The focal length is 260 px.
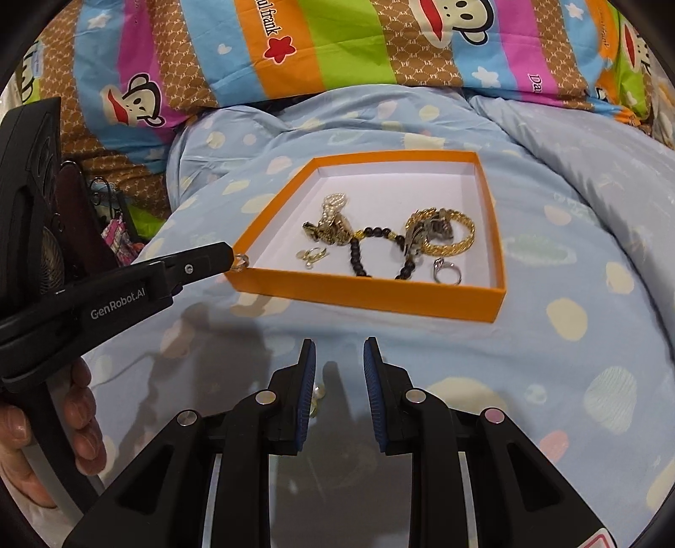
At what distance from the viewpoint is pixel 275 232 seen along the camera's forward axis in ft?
0.855

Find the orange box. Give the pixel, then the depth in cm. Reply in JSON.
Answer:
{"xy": [367, 291], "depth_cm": 15.6}

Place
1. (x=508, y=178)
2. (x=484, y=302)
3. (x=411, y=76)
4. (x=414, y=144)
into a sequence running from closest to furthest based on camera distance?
(x=484, y=302) → (x=508, y=178) → (x=414, y=144) → (x=411, y=76)

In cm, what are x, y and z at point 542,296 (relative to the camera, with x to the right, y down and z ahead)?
(13.8, 0.9, 13.8)

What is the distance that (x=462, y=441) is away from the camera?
0.208 feet

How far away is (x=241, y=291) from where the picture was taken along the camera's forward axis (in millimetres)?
213

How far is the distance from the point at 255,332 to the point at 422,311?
0.379 feet

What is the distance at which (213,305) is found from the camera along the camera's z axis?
213 millimetres

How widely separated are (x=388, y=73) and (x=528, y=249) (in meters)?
0.468

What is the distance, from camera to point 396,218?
231mm

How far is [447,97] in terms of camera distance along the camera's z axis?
40.9cm

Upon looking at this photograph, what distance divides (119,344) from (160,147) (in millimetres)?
604

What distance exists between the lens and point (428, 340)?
140 mm

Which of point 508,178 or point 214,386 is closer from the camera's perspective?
point 214,386

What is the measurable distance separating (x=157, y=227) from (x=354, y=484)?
32.07 inches

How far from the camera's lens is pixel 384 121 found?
364 millimetres

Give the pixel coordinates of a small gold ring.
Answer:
[241,261]

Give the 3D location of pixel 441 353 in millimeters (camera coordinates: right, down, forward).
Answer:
(57, 39, 134)

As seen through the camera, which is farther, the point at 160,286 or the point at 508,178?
the point at 508,178
